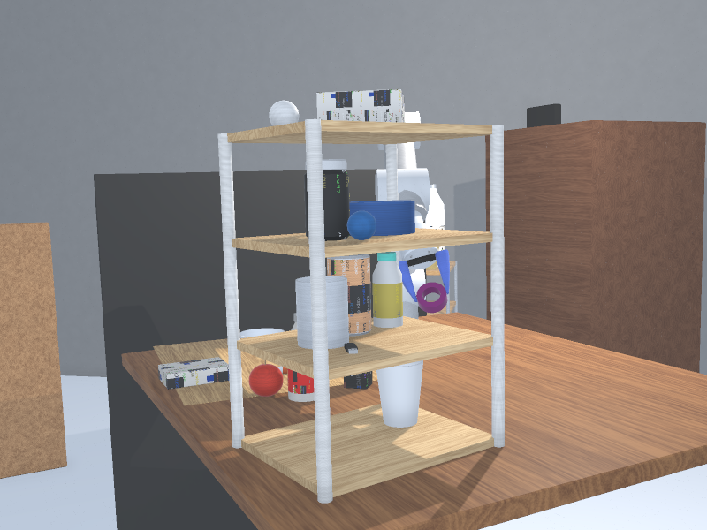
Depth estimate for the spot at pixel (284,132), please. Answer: 93.3cm
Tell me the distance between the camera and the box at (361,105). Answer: 99.5cm
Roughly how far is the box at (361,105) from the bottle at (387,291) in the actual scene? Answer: 31.0cm
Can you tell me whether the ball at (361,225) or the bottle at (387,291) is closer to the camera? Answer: The ball
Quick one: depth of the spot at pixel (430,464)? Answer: 102.6cm
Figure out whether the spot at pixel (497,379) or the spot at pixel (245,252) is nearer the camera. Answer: The spot at pixel (497,379)
